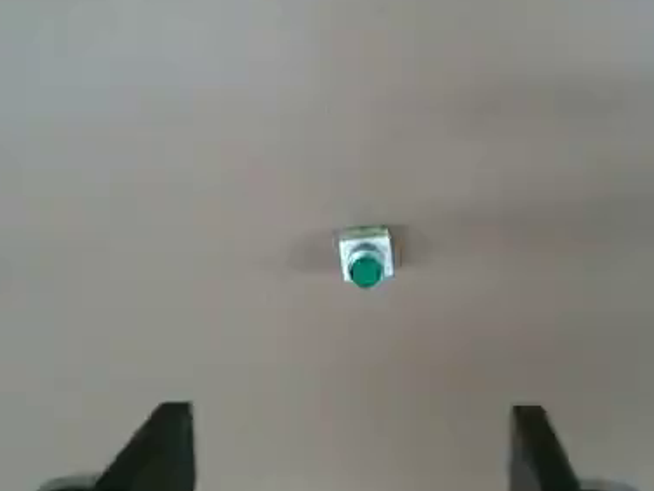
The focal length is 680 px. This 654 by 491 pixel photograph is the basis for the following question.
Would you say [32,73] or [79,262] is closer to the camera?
[32,73]

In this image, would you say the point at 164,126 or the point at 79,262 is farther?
the point at 79,262

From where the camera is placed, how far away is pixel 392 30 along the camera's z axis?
1.633 feet

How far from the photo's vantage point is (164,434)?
135 millimetres

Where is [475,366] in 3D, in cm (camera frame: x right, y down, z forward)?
(12.6, 10.1, 56.5)

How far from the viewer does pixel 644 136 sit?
1.656 ft

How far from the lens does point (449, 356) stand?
1.852 ft

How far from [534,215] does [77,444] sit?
0.433m

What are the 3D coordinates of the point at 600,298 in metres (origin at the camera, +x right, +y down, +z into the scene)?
(0.226, 0.044, 0.542)

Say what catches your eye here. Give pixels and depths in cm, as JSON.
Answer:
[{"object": "green cap", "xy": [366, 260], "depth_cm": 48.8}]

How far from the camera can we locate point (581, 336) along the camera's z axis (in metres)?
0.552

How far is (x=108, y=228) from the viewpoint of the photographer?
1.821 feet

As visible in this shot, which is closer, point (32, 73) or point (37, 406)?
point (32, 73)

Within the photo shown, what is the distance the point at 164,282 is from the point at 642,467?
44.1 centimetres

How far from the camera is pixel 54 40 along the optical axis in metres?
0.518

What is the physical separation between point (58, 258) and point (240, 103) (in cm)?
19.5

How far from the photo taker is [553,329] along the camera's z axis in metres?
0.552

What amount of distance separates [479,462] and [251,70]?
1.250 ft
